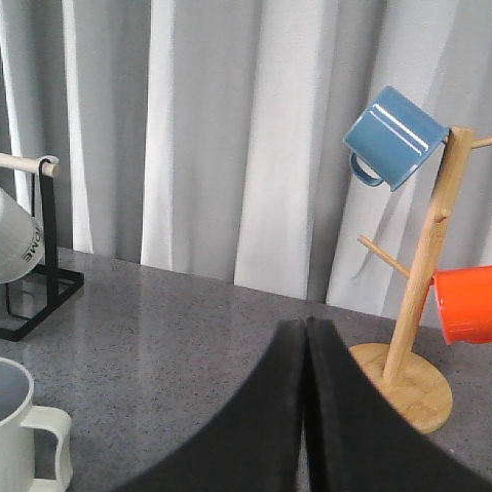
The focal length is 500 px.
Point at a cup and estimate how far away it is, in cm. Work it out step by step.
Location: (392, 136)
Opposite edges: (359, 116), (418, 167)
Apparent size = √((418 − 359)² + (167 − 116)²) = 78 px
True size ≈ 6.7 cm
Distance from the camera = focal length × true size / apparent size = 500 × 6.7 / 78 = 42.9 cm
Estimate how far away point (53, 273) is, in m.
0.583
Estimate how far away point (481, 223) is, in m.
0.637
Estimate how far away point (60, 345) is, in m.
0.542
